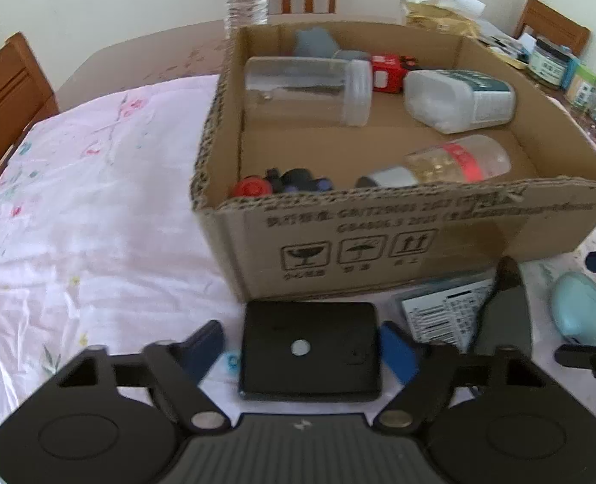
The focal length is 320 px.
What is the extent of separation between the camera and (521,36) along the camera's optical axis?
910 mm

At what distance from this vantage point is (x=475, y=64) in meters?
0.26

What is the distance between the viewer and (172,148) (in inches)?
9.44

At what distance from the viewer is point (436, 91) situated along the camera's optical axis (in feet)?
0.69

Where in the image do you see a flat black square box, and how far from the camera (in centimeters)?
(310, 348), 13.9 centimeters

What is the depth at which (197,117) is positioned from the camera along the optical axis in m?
0.26

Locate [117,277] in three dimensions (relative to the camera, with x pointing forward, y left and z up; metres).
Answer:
(0.170, 0.109, -0.021)

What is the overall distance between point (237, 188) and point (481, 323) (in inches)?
5.48

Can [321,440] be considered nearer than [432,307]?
Yes

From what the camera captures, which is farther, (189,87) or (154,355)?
(189,87)

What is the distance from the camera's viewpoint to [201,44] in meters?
0.40

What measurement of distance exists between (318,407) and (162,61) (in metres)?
0.46

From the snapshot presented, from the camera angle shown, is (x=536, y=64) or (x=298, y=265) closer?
(x=298, y=265)

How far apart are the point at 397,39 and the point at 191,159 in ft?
0.78

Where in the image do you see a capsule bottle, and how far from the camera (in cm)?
[455, 161], 14.8 cm

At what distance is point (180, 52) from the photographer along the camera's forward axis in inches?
15.31

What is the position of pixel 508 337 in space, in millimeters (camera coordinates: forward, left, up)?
(129, -104, -47)

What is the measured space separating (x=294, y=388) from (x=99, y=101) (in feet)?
1.23

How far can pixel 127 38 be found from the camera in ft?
3.07

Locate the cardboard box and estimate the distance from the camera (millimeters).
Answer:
(434, 229), 127 millimeters
